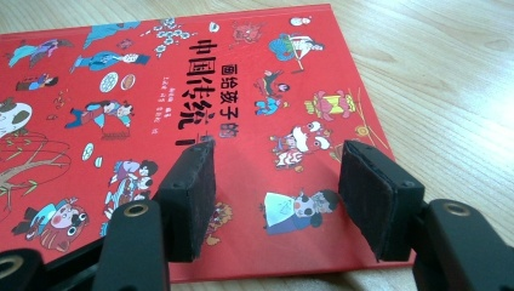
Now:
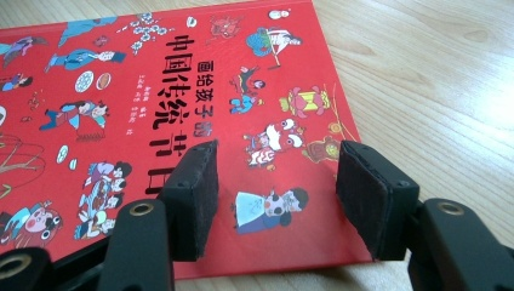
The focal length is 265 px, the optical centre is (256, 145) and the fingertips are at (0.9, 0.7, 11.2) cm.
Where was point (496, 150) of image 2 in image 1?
out of view
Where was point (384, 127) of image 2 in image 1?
[410, 132]
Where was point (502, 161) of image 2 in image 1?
out of view
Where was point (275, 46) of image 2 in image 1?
[298, 51]
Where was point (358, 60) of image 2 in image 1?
[379, 66]
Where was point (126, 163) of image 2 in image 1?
[152, 161]
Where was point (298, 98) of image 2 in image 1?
[324, 102]
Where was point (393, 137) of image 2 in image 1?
[419, 142]
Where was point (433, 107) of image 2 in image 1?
[458, 113]
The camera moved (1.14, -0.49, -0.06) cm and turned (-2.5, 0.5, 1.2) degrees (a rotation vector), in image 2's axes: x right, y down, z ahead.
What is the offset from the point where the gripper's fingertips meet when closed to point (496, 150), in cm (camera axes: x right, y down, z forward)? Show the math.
In image 1: out of view, so can't triangulate
Depth ≈ 12.5 cm
Right of the camera ≈ 11.5 cm
Down from the camera ≈ 0.3 cm
From the fingertips = (right, down, depth) - fingertips = (11.5, 0.3, 12.5) - (0.9, 0.7, 11.2) = (10.6, -0.4, 1.3) cm
Between the fingers? no
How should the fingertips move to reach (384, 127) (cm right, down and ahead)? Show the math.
In image 1: (410, 132)
Lens distortion: small
Corrected for the turn = (410, 132) rotated by (2.5, -0.5, -1.2) degrees = (407, 117)
Disparity in x = 407 - 384 = 23 px
Pixels from centre = 407 - 256 = 151 px
Depth = (focal length * move right - pixels from centre * move ahead) / disparity = (265 * 1.14 - 151 * (-0.06)) / 23 = (302.1 - (-9.06)) / 23 = 311.16 / 23 = 13.5 cm
Right of the camera = (x - centre x) * depth / focal length = (384 - 256) * 13.5 / 265 = 6.5 cm
Down from the camera = (y - centre y) * depth / focal length = (127 - 145) * 13.5 / 265 = -0.9 cm
From the fingertips = (right, down, depth) - fingertips = (6.5, -0.9, 13.5) - (0.9, 0.7, 11.2) = (5.6, -1.6, 2.3) cm
Between the fingers? no
